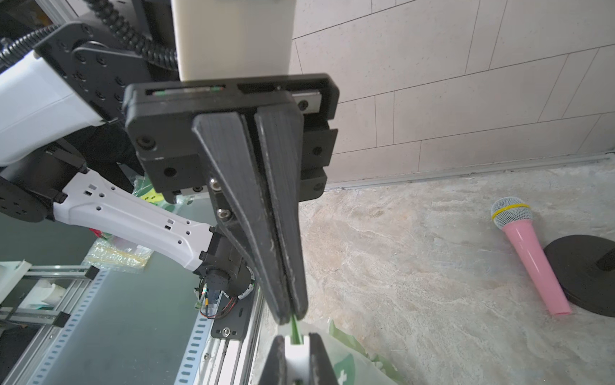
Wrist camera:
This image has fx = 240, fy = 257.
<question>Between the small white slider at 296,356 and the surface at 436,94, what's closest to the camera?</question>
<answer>the small white slider at 296,356</answer>
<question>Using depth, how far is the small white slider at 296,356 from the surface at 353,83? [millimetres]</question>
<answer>522 millimetres</answer>
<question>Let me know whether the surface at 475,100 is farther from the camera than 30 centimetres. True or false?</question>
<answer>true</answer>
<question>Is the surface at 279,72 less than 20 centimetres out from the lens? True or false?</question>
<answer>true</answer>
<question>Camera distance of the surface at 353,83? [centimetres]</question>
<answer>51.9 centimetres</answer>
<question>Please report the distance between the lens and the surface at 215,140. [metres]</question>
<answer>0.096 metres</answer>
